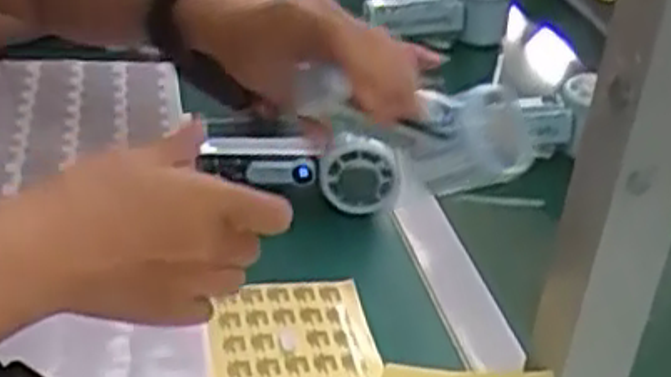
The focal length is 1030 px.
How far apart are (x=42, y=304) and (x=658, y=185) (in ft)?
0.90

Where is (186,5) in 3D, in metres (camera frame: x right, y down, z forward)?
(-0.098, -0.120, 0.669)

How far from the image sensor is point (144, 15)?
26.72 inches

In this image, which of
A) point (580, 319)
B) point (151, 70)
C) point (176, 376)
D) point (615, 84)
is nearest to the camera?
point (615, 84)

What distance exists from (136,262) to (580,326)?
213 millimetres

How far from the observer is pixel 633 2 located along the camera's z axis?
0.44 metres

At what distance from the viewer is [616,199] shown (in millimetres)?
459

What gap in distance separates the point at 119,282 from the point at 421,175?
0.28 meters

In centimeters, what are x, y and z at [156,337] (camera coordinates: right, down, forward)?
(-9.9, 8.3, 56.8)

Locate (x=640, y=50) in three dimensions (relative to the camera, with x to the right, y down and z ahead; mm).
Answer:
(127, -57, 432)

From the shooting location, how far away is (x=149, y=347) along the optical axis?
0.57 metres

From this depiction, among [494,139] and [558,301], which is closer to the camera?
[558,301]

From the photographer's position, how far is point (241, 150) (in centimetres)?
77.5

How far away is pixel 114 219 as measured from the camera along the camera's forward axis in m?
0.47

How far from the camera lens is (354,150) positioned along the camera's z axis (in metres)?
0.72

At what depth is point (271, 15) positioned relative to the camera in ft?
2.01

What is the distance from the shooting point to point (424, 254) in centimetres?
76.6

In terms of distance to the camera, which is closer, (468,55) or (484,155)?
(484,155)

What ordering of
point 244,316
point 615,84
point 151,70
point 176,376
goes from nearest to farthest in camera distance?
point 615,84
point 176,376
point 244,316
point 151,70

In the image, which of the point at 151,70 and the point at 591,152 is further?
the point at 151,70

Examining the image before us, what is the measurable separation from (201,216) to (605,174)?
7.45 inches
